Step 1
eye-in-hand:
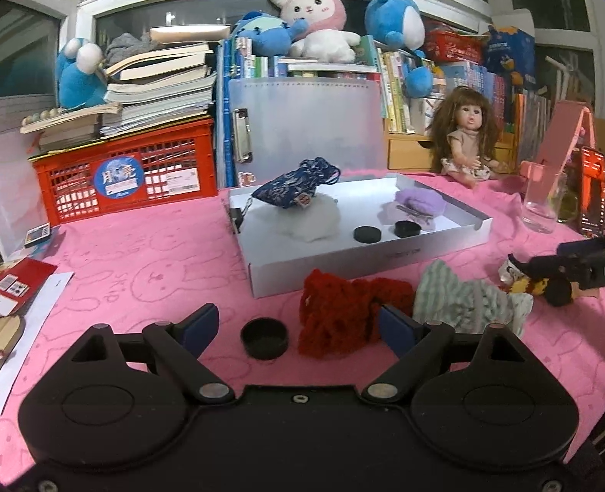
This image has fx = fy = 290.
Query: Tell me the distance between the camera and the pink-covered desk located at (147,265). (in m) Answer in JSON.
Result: {"value_m": 0.292}
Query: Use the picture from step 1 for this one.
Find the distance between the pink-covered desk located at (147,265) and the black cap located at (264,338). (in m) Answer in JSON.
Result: {"value_m": 0.183}
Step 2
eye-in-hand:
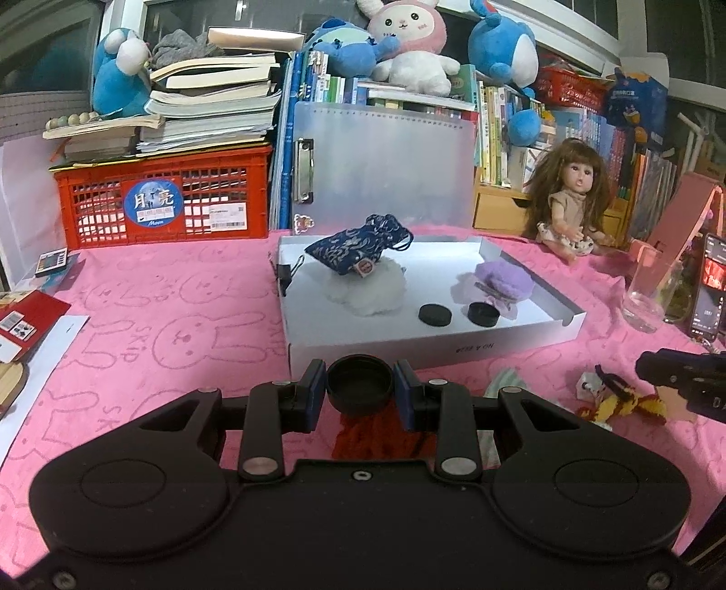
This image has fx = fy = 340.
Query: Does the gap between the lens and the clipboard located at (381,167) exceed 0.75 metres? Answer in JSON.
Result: {"value": false}
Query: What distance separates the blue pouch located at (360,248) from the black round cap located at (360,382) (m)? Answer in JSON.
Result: {"value_m": 0.185}
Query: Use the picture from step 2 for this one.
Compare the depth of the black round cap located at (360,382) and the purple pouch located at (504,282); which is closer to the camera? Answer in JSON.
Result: {"value": "black round cap"}
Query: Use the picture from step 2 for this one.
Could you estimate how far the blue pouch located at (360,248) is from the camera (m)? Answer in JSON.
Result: {"value_m": 0.316}
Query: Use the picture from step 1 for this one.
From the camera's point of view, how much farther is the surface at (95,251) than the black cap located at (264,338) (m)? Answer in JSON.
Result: {"value_m": 0.129}
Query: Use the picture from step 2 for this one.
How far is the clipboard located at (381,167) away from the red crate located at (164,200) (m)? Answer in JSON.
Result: {"value_m": 0.351}
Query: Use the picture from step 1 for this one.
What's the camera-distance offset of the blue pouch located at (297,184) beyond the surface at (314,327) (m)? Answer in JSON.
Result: {"value_m": 0.143}
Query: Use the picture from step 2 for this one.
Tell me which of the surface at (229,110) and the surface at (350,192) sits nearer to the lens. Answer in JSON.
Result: {"value": "surface at (229,110)"}
